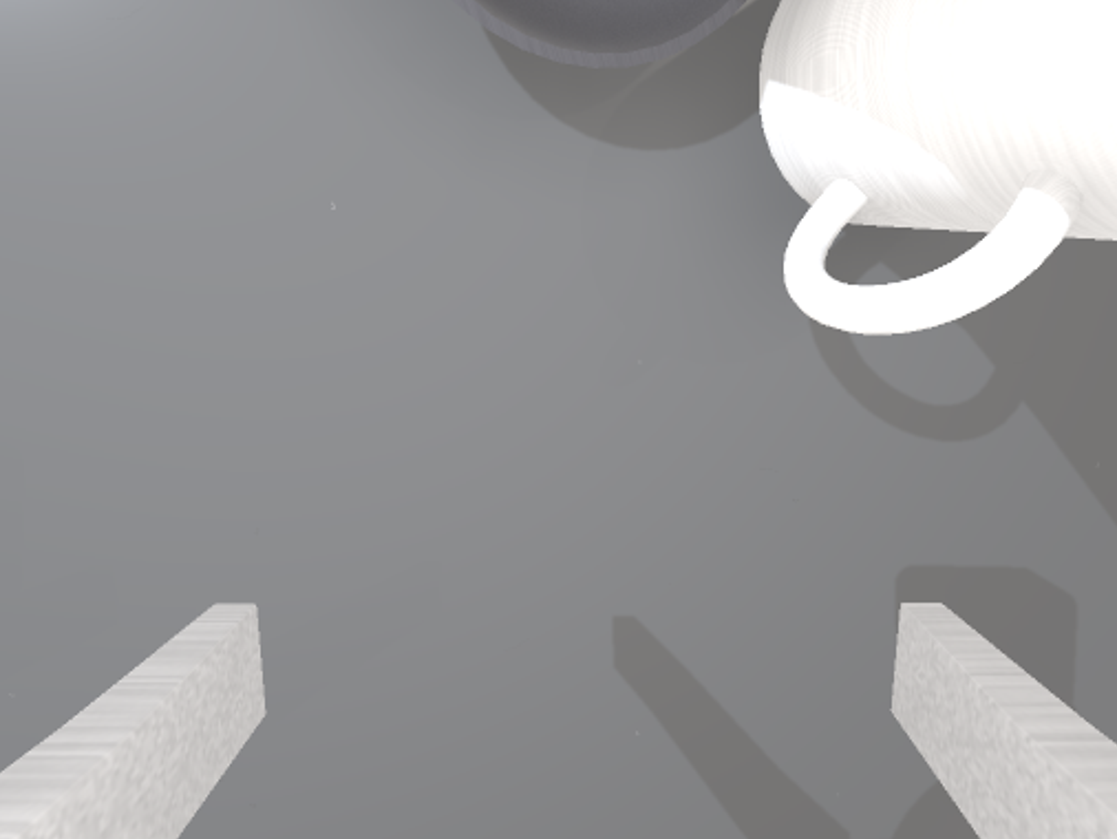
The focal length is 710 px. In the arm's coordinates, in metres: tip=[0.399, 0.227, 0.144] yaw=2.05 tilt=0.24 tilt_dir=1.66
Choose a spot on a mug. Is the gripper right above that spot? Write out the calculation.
Mug: pixel (1007, 58)
Where the gripper would land: (491, 409)
Gap right in the image: about 0.079 m
Gap up in the image: about 0.082 m
Image right, in the arm's axes = (cos(yaw), sin(yaw)) = (cos(2.05), sin(2.05)) = (-0.461, 0.887)
Image up, in the arm's axes = (-sin(yaw), cos(yaw)) = (-0.887, -0.461)
Move = gap right * image right + gap up * image up = 0.079 * (-0.461, 0.887) + 0.082 * (-0.887, -0.461) = (-0.109, 0.032) m
Target = tip + move = (0.399, 0.227) + (-0.109, 0.032) = (0.290, 0.259) m
Length of the move = sqrt((-0.109)^2 + 0.032^2) = 0.114 m
Lined up (within 0.02 m)? 0.114 >= 0.02, so no
